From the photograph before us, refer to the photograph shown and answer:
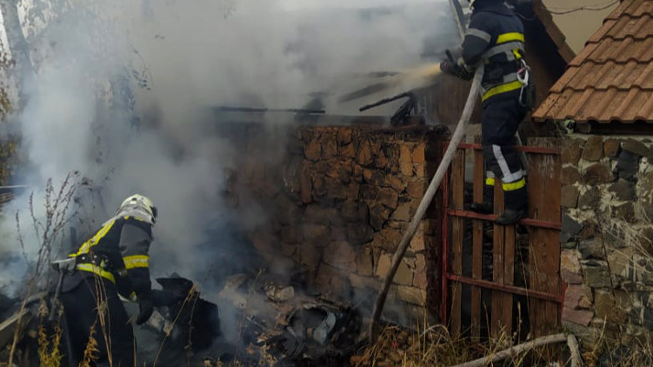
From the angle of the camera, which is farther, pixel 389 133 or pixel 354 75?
pixel 354 75

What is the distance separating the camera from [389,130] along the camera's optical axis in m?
5.85

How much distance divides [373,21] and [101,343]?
5.00 metres

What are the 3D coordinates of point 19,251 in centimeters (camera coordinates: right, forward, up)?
(-319, 596, -71)

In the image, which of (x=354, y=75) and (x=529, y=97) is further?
(x=354, y=75)

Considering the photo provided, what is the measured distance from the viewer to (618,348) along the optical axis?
405 cm

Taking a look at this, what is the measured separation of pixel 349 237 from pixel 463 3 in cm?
310

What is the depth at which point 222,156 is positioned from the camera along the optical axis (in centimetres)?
795

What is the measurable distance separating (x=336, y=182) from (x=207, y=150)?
2354mm

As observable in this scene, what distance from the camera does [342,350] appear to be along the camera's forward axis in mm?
5440

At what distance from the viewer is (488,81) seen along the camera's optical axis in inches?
197

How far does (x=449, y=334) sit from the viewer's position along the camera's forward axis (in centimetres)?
552

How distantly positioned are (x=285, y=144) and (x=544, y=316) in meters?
3.73

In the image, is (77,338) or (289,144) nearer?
(77,338)

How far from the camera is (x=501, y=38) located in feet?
16.0

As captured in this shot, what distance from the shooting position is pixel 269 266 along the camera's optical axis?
7.40 meters

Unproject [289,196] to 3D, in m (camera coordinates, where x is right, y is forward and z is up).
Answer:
(-0.46, 7.20, -0.17)

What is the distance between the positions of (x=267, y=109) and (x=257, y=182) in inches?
38.2

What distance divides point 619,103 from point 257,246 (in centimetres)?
488

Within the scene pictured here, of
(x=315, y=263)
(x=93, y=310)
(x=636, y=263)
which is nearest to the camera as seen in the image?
(x=636, y=263)

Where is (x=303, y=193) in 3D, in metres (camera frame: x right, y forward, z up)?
(-0.28, 6.96, -0.12)

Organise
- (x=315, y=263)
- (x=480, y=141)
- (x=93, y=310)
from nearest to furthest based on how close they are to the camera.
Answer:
(x=93, y=310), (x=480, y=141), (x=315, y=263)

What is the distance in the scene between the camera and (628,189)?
3.93m
